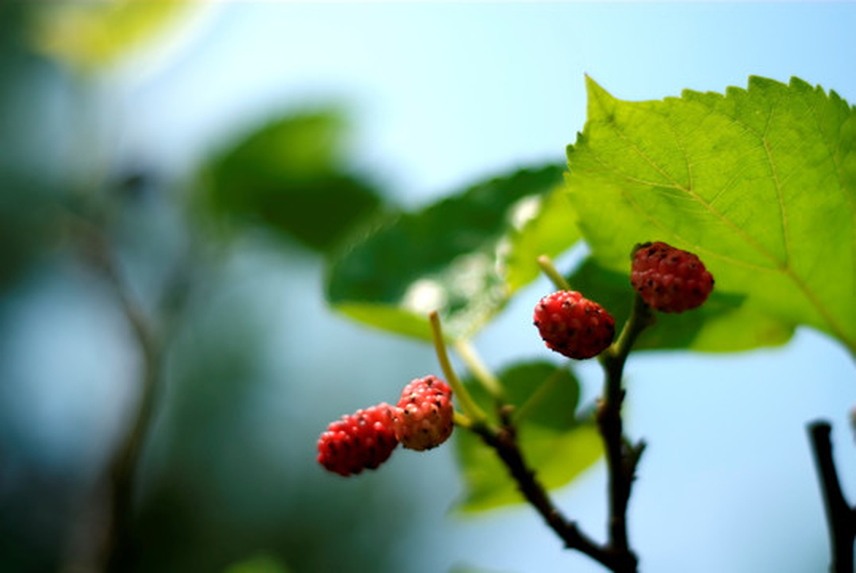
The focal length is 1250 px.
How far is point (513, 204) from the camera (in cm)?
29.5
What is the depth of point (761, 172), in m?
0.200
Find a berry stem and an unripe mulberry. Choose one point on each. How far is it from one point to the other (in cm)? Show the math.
Berry stem: at (452, 376), depth ≈ 22.1 cm
Unripe mulberry: at (358, 441), depth ≈ 20.6 cm
Difference in the image plane ≈ 1.9 cm
Depth difference = 22.1 - 20.6 = 1.5 cm
Distance = √(difference in the image plane² + depth difference²) = √(1.9² + 1.5²) = 2.4 cm
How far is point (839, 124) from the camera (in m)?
0.198
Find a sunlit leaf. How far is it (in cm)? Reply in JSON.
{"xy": [729, 193], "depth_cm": 20.3}
